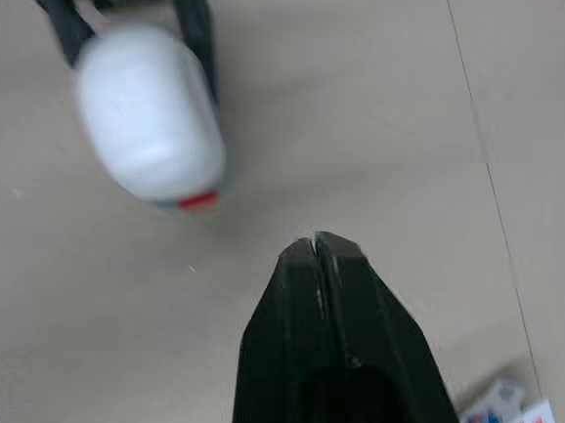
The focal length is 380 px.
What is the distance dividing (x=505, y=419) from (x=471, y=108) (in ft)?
0.707

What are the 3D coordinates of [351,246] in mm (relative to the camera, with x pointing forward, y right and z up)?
(82, 15, -7)

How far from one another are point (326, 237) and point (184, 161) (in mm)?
85

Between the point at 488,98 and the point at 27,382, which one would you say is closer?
the point at 27,382

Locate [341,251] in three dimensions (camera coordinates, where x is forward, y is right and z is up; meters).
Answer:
(0.078, 0.012, -0.008)

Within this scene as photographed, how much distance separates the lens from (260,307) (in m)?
0.072

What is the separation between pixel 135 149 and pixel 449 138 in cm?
22.4

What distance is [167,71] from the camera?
0.493 ft

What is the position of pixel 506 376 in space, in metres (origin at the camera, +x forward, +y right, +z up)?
(0.290, 0.172, -0.126)

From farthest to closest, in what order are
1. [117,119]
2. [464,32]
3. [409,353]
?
[464,32] → [117,119] → [409,353]

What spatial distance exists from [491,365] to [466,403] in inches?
1.34

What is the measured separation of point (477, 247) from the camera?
0.285 metres

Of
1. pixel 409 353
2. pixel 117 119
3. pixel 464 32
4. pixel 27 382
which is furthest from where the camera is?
pixel 464 32

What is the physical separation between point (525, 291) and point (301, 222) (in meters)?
0.190

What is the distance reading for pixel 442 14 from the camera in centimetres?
27.7

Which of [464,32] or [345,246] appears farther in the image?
[464,32]

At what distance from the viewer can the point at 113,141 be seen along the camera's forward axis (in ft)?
0.479

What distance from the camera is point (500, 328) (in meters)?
0.290

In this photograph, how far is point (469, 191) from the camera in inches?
11.14

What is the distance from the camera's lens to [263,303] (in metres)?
0.072

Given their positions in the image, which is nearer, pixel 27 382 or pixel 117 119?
pixel 117 119

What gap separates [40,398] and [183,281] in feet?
0.353

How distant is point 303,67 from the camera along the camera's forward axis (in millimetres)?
252
